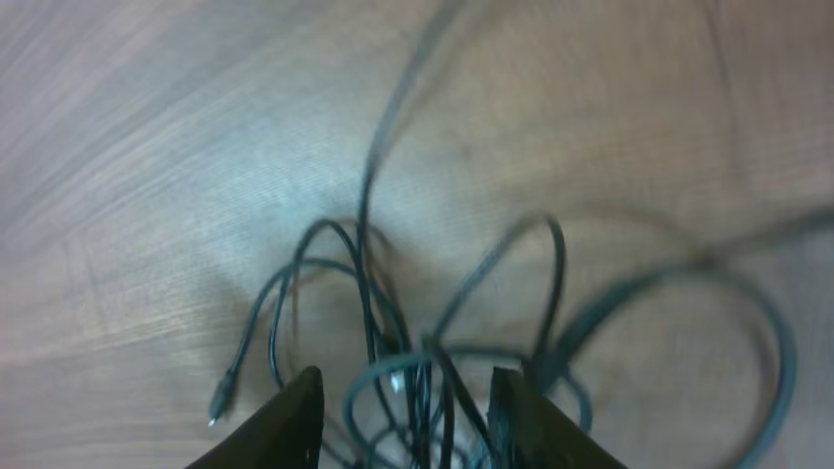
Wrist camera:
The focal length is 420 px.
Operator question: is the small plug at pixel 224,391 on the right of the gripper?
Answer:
no
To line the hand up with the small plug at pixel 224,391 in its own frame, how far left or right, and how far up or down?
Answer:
0.126 meters left / 0.141 meters down
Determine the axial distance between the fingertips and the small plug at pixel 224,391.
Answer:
0.139 meters
